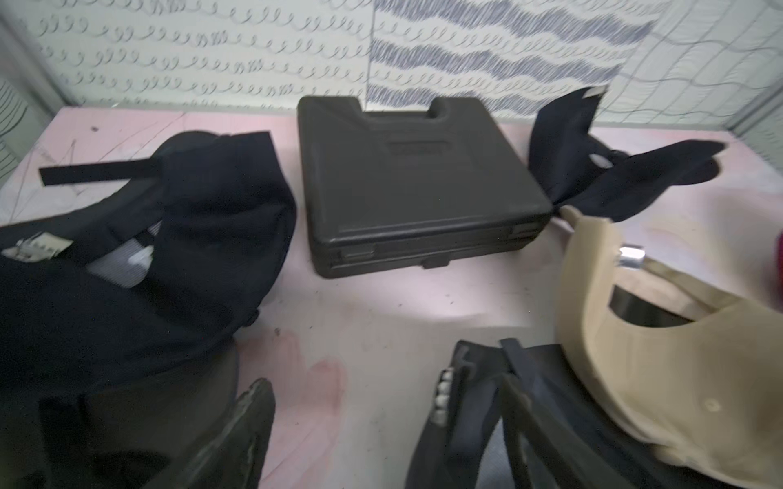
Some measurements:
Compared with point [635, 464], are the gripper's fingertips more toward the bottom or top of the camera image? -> The gripper's fingertips are nearer the top of the camera image than point [635, 464].
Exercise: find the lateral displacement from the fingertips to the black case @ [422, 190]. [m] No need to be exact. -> Close to 0.03 meters right.
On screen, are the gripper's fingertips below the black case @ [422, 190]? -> Yes.
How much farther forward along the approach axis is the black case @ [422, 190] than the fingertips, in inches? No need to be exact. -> Something like 7 inches.
